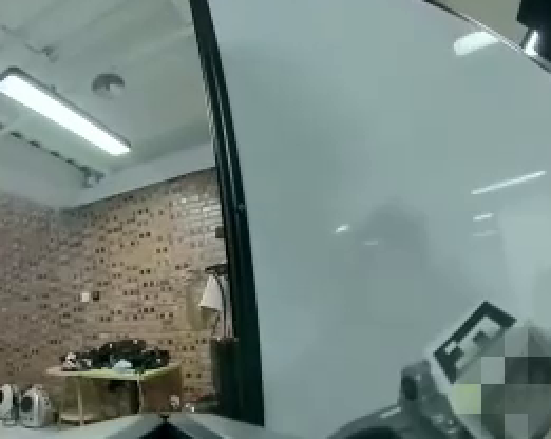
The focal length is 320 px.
Q: does pixel <26, 36> sit closer to the lens than pixel <395, 163> does
A: No.
Q: does pixel <353, 15> sit closer to the lens than pixel <127, 220> does
A: Yes.
Q: What depth does the camera see pixel <288, 13> at?
A: The picture puts pixel <288, 13> at a depth of 0.407 meters.
Q: closer one? pixel <315, 28> / pixel <197, 22>
A: Depth-wise, of pixel <315, 28> and pixel <197, 22>, the nearer is pixel <197, 22>.
